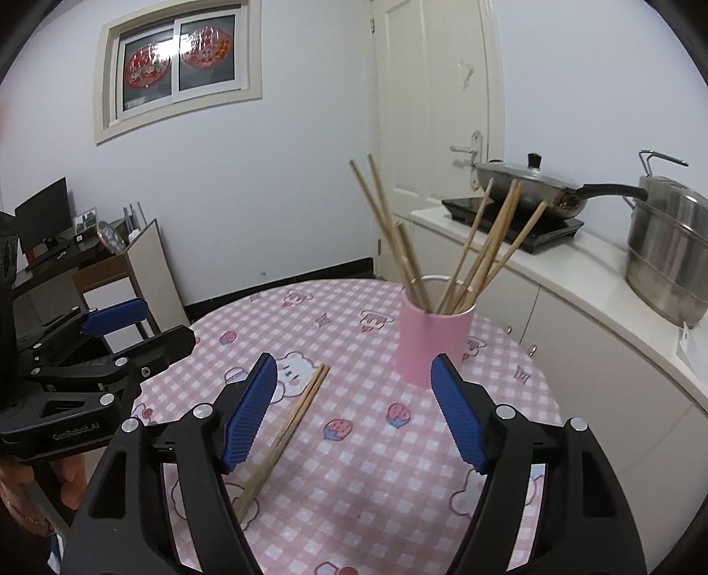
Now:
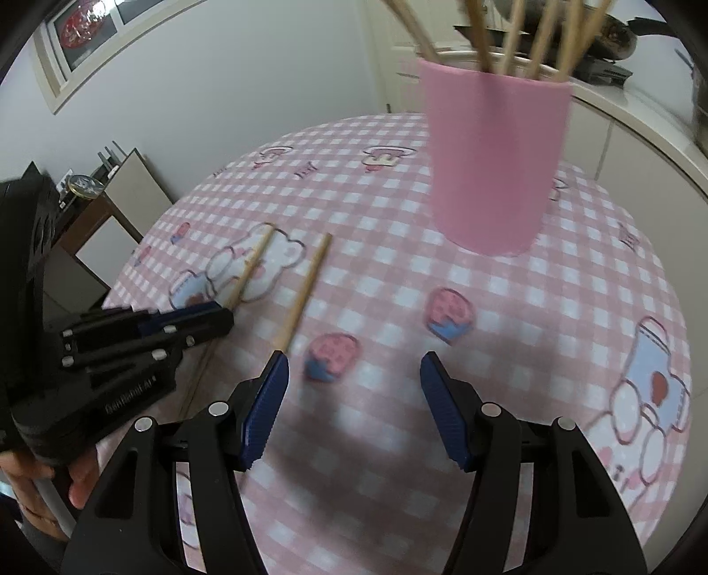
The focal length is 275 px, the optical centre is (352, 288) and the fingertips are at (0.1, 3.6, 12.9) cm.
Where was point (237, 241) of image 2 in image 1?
[278, 359]
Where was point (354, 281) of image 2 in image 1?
[351, 395]
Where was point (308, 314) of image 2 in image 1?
[325, 408]
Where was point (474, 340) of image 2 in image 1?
[409, 427]
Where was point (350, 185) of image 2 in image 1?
[352, 338]
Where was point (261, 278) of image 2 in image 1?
[298, 387]
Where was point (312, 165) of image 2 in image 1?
[327, 317]
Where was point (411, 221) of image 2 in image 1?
[384, 366]
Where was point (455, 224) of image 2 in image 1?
[407, 371]
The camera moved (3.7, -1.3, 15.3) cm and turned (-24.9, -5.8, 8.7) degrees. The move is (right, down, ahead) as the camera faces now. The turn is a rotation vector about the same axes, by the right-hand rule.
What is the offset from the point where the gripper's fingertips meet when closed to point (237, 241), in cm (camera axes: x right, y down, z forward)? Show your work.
Same point in image 1: (278, 359)
Lens distortion: small
Corrected for the turn = (278, 359) rotated by (24.9, 5.8, -8.7) degrees = (311, 245)
Parallax in x = 311 - 237 = 74 px
Pixels from centre = 311 - 352 = -41 px
Depth = (focal length × move right - pixels from centre × move ahead) / parallax = (275 × 3.7 - (-41) × 15.3) / 74 = (1017.5 - (-627.3)) / 74 = 1644.8 / 74 = 22.2 cm
Right of the camera ≈ -10.1 cm
Down from the camera ≈ -4.1 cm
Offset = (right, down, depth) - fingertips = (-10.1, -4.1, 22.2) - (0.1, 3.6, 12.9) = (-10.2, -7.7, 9.3) cm
Between the fingers? no
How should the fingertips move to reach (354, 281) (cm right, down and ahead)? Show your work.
Same point in image 1: (351, 395)
Lens distortion: small
Corrected for the turn = (351, 395) rotated by (24.9, 5.8, -8.7) degrees = (385, 268)
Parallax in x = 385 - 354 = 31 px
Pixels from centre = 385 - 352 = 33 px
Depth = (focal length × move right - pixels from centre × move ahead) / parallax = (275 × 3.7 - 33 × 15.3) / 31 = (1017.5 - 504.9) / 31 = 512.6 / 31 = 16.5 cm
Right of the camera = (x - centre x) × depth / focal length = (354 - 352) × 16.5 / 275 = 0.1 cm
Down from the camera = (y - centre y) × depth / focal length = (281 - 288) × 16.5 / 275 = -0.4 cm
Offset = (right, down, depth) - fingertips = (0.1, -0.4, 16.5) - (0.1, 3.6, 12.9) = (0.0, -4.0, 3.6) cm
Between the fingers? no
